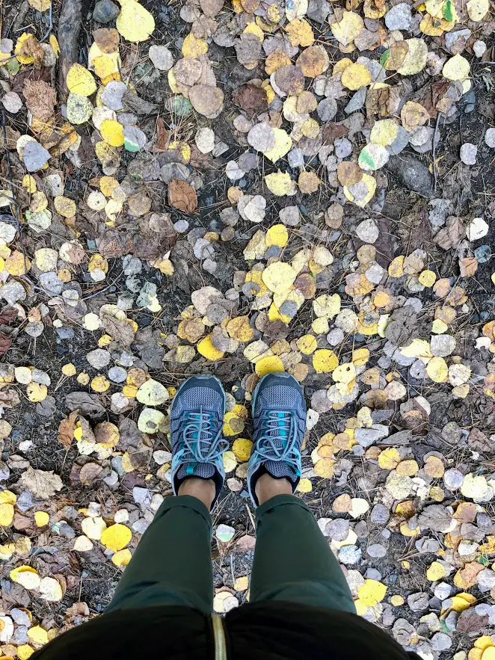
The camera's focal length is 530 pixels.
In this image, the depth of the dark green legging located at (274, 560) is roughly 789 mm.
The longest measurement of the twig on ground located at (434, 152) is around 147 mm.
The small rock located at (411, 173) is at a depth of 990 mm.
